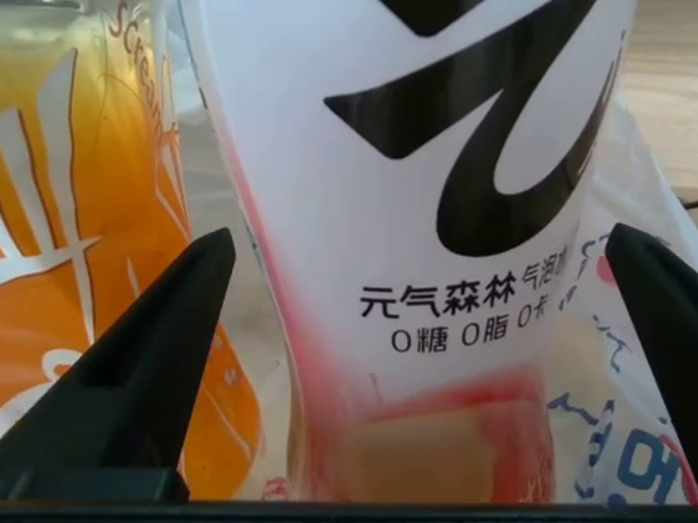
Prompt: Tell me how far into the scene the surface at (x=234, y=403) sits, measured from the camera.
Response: 13.2 cm.

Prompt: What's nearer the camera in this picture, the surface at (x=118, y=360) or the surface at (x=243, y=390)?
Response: The surface at (x=118, y=360).

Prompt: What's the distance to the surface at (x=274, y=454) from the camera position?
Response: 15.1 cm.

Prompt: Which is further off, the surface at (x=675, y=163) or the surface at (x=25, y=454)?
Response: The surface at (x=675, y=163).

